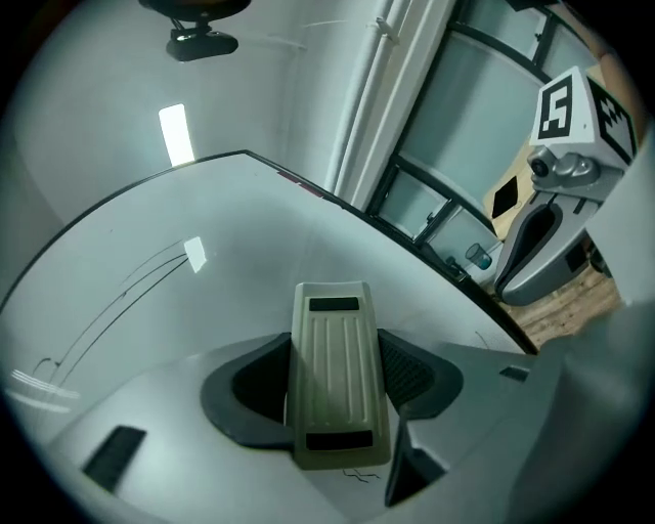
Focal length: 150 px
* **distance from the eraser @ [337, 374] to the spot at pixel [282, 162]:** 288.0 centimetres
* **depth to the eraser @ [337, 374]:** 6.9 centimetres
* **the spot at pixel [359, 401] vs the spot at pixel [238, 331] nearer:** the spot at pixel [359, 401]
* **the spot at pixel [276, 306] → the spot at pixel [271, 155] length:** 263.1 centimetres
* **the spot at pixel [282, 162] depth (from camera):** 226.2 centimetres
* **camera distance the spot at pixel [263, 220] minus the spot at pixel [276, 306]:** 6.3 centimetres
